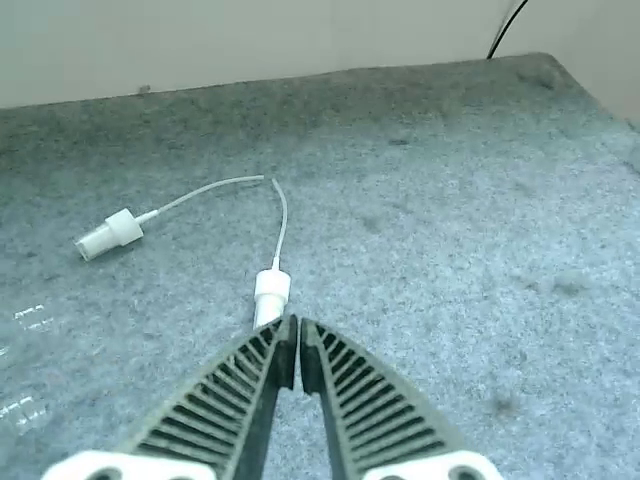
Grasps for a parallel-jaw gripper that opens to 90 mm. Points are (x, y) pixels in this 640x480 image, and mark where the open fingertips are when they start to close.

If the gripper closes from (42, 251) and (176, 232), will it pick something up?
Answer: Yes

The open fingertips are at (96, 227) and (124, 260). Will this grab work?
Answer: Yes

